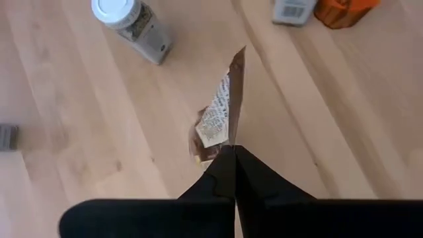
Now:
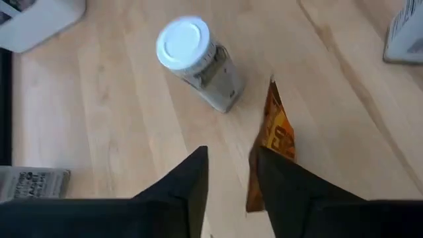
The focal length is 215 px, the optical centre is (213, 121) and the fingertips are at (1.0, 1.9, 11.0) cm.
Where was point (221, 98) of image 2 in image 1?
[153, 50]
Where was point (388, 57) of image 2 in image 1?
[274, 19]
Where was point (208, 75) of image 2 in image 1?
[138, 30]
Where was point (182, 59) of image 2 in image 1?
[113, 15]
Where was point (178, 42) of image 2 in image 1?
[110, 1]
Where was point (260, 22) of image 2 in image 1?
out of view
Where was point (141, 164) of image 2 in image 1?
[90, 113]
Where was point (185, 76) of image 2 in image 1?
[118, 30]
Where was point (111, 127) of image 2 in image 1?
[55, 82]
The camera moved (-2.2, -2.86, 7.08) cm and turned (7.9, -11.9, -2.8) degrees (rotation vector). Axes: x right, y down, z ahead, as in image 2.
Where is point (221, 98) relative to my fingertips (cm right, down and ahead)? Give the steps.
Same point in image 1: (153, 50)
Lens distortion: small
Without the rotation = (153, 50) rotated by (-7.9, 11.9, 2.8) degrees = (203, 82)
Disparity in x = 203 - 221 = -18 px
Pixels from centre = 203 - 213 = -10 px
Depth = (focal length * move right - pixels from centre * move ahead) / disparity = (215 * (-2.2) - (-10) * 7.08) / (-18) = (-473 - (-70.8)) / (-18) = -402.2 / (-18) = 22.3 cm
Right of the camera = (x - centre x) * depth / focal length = (221 - 213) * 22.3 / 215 = 0.8 cm
Down from the camera = (y - centre y) * depth / focal length = (98 - 121) * 22.3 / 215 = -2.4 cm
From the fingertips = (right, down, depth) - fingertips = (0.8, -2.4, 22.3) - (1.0, 1.9, 11.0) = (-0.2, -4.3, 11.3) cm
Between the fingers? no
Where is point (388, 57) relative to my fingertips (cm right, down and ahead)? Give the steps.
Same point in image 1: (274, 19)
Lens distortion: small
Without the rotation = (274, 19) rotated by (-7.9, 11.9, 2.8) degrees = (326, 51)
Disparity in x = 326 - 388 = -62 px
Pixels from centre = 326 - 213 = 113 px
Depth = (focal length * move right - pixels from centre * move ahead) / disparity = (215 * (-2.2) - 113 * 7.08) / (-62) = (-473 - 800.04) / (-62) = -1273.04 / (-62) = 20.5 cm
Right of the camera ~ 17.0 cm
Down from the camera ~ -6.1 cm
From the fingertips = (right, down, depth) - fingertips = (17.0, -6.1, 20.5) - (1.0, 1.9, 11.0) = (16.0, -8.0, 9.5) cm
Between the fingers? no
